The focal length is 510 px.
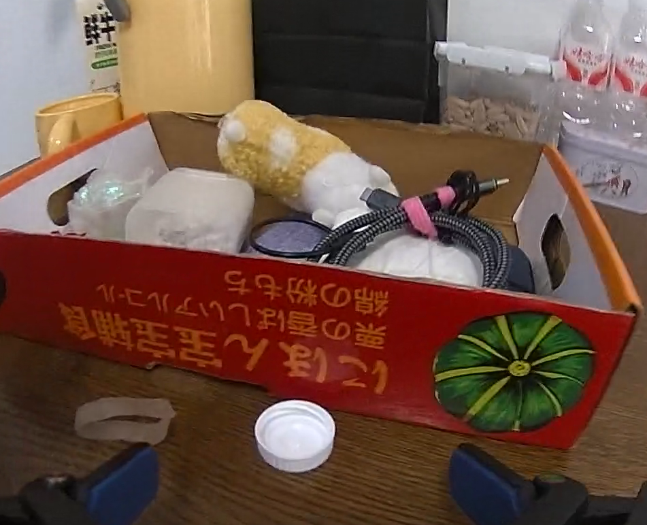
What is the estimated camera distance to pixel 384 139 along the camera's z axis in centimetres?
36.9

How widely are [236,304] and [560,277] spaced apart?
0.16 m

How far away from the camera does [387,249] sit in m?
0.23

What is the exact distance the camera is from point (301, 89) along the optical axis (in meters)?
0.54

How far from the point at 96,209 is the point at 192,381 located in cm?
13.7

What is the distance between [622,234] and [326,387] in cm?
32.9

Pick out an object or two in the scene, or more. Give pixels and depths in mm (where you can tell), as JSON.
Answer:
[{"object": "box", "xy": [279, 315], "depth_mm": 183}, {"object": "tan rubber band", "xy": [124, 418]}, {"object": "braided cable", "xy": [416, 224]}, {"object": "white cap", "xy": [294, 436], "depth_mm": 178}]

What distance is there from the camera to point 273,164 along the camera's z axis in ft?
1.05

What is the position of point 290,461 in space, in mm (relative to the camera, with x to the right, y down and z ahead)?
(-12, 71, 172)

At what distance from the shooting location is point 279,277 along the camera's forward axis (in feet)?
0.57

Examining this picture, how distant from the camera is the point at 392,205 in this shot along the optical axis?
10.13 inches

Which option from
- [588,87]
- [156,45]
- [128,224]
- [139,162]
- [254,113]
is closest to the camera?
[128,224]

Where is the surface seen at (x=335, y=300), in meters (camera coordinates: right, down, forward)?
(0.004, 0.013, 0.173)

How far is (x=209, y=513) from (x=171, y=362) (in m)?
0.08

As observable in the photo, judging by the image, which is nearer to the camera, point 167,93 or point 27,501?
point 27,501

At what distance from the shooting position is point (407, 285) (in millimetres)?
162

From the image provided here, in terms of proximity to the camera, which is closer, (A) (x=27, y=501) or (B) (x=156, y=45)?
(A) (x=27, y=501)

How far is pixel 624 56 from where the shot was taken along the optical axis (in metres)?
0.45
